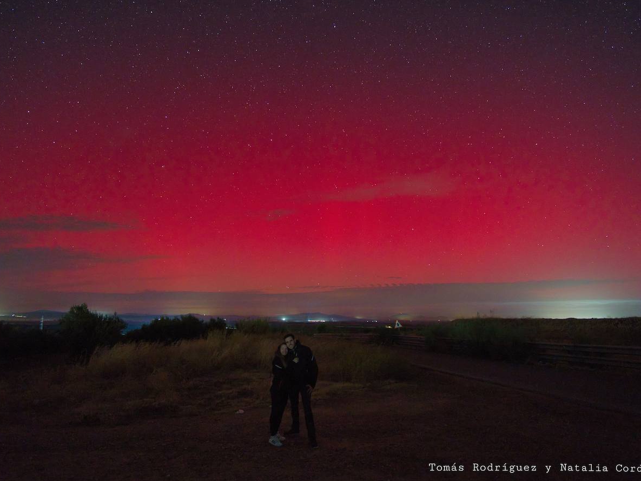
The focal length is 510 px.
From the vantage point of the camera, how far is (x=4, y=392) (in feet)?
48.0

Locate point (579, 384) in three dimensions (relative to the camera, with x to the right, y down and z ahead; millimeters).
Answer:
(7146, 3996, 14405)

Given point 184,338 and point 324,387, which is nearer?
point 324,387

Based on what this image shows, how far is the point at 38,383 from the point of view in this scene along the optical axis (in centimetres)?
1600

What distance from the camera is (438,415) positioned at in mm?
10344

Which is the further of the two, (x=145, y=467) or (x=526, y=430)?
(x=526, y=430)

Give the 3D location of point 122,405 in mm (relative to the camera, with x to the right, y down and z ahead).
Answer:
(-5028, 4200, 12809)

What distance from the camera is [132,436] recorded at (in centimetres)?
939

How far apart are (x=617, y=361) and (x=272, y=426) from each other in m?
14.0

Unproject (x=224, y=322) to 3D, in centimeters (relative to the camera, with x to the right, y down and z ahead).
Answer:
(-686, 588, 3636)

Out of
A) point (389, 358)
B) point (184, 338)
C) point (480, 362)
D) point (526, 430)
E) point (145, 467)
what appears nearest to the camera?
point (145, 467)

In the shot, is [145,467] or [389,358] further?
[389,358]

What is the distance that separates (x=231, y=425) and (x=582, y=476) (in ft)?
20.9

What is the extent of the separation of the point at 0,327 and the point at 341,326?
39533mm

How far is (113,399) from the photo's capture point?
546 inches

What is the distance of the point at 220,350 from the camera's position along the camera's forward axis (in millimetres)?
21375

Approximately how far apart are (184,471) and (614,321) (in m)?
44.9

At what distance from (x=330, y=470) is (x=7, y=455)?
5.08 m

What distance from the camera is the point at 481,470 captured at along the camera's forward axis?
676 centimetres

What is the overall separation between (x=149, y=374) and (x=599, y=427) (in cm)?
1393

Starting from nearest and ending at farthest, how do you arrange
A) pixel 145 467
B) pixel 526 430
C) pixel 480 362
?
pixel 145 467 < pixel 526 430 < pixel 480 362

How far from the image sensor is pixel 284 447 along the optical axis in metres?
8.19

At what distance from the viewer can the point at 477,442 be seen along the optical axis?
26.8ft
